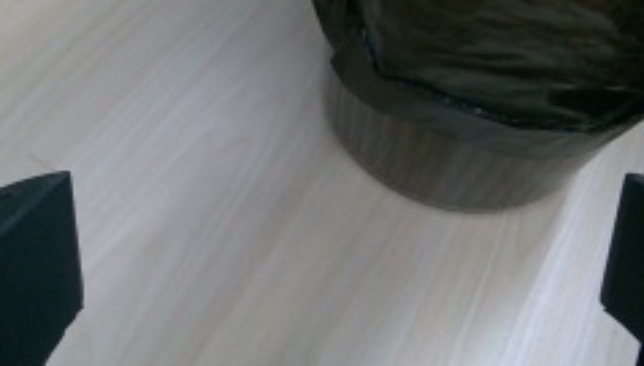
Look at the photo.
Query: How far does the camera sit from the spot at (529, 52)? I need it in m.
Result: 0.200
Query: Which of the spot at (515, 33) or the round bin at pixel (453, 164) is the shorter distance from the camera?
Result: spot at (515, 33)
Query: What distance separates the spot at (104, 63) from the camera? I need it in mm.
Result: 364
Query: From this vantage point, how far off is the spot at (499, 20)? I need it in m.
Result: 0.188
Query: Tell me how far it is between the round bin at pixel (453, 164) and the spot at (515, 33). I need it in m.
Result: 0.102
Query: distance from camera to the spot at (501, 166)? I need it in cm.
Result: 27.8
